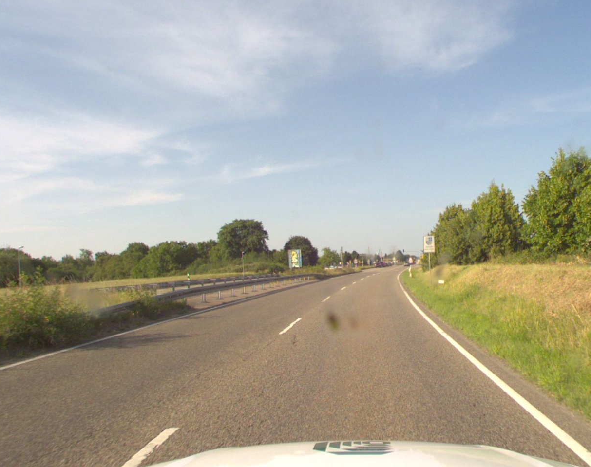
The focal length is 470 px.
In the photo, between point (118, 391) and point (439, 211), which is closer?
point (118, 391)

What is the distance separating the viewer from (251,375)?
656cm

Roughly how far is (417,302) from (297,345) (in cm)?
990

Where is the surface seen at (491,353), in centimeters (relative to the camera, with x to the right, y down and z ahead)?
(325, 194, 735)

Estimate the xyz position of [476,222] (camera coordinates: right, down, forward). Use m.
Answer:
(13.05, -0.78, 32.64)

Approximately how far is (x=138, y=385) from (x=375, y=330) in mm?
5761

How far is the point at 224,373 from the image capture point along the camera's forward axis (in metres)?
6.64

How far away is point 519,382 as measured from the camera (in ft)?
18.5

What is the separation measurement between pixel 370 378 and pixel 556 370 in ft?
7.66

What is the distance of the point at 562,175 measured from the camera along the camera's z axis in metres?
17.7

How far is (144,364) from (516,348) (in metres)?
5.79

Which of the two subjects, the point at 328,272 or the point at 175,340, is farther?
the point at 328,272

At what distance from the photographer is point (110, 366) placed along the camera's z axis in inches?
293

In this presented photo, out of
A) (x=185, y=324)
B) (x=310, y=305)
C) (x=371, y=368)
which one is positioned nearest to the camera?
(x=371, y=368)

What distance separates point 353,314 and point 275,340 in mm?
4964

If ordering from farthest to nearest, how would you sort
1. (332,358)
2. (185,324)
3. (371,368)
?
1. (185,324)
2. (332,358)
3. (371,368)

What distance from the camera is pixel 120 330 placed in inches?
461

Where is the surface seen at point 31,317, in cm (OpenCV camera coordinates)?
(-476, 154, 919)

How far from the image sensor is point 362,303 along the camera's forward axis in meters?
17.8

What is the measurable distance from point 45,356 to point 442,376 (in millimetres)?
6720

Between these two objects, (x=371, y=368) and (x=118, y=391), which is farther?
(x=371, y=368)

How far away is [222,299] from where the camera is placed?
21927 mm

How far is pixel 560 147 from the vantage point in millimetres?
18456
